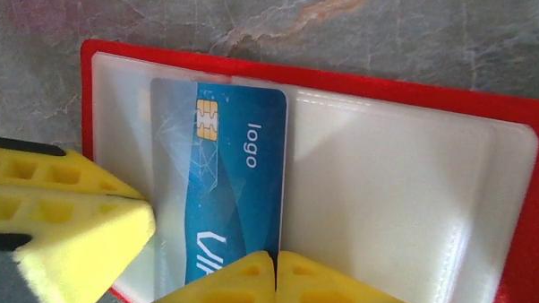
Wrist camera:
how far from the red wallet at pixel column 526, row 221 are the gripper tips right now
Around 5.8cm to the red wallet at pixel column 526, row 221.
